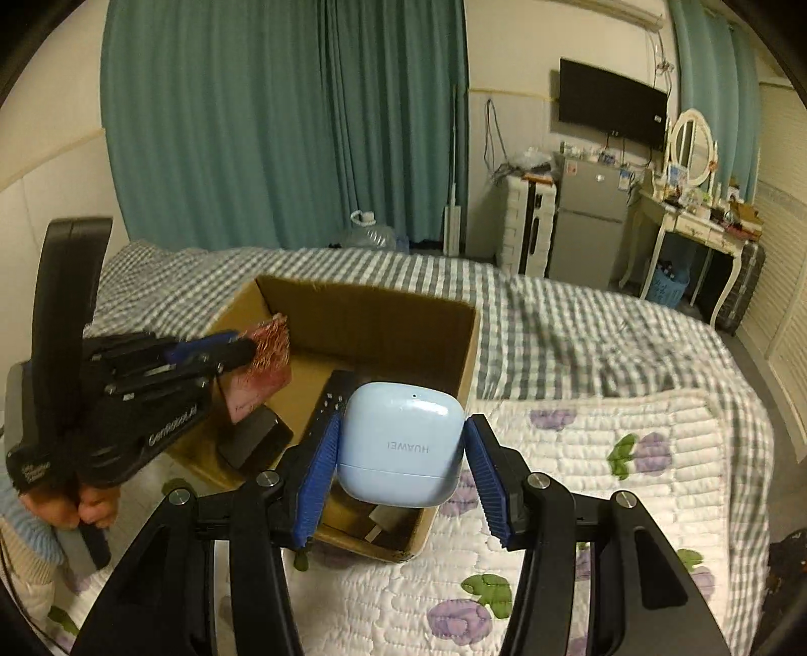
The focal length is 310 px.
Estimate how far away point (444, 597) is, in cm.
16.5
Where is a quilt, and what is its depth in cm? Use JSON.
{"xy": [579, 479], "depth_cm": 21.7}
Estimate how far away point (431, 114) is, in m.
1.568
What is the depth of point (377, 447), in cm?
10.0
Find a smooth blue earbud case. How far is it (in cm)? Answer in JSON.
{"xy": [400, 444], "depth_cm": 10.1}
